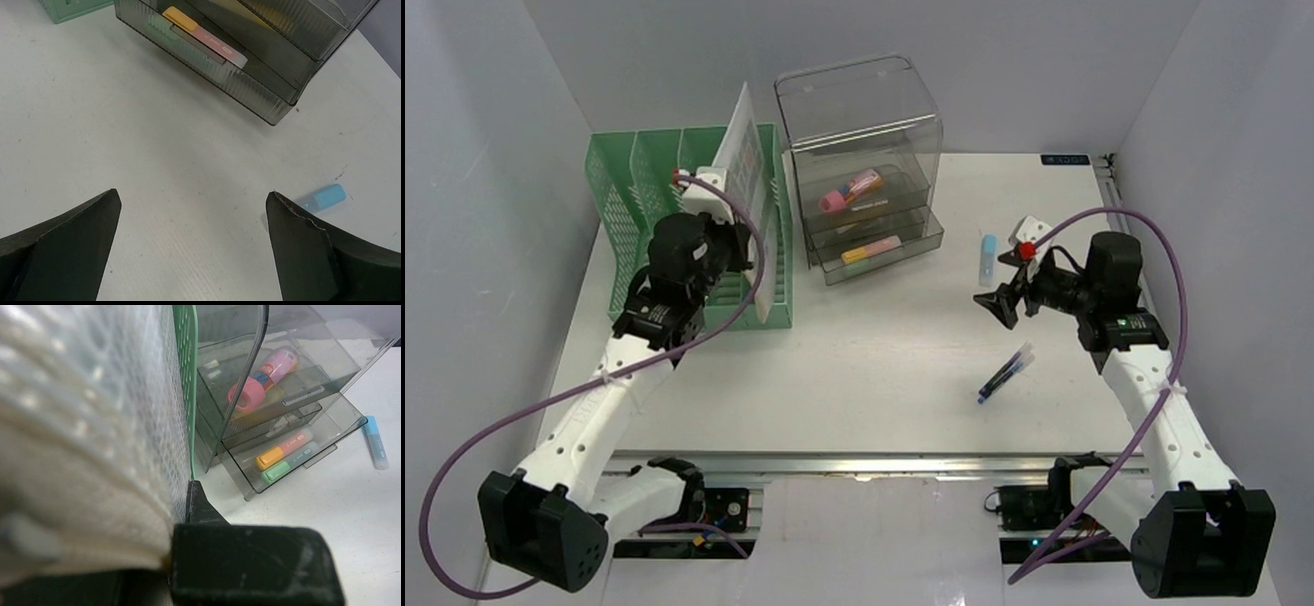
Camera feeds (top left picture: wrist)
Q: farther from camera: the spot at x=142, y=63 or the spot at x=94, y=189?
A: the spot at x=142, y=63
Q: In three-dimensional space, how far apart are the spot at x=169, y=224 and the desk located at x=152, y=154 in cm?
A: roughly 8.9 cm
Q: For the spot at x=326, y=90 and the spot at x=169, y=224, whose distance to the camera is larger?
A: the spot at x=326, y=90
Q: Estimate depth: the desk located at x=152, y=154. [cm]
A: roughly 36.8 cm
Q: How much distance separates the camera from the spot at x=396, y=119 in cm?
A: roughly 46.7 cm
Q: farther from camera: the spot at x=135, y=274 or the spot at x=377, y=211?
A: the spot at x=377, y=211
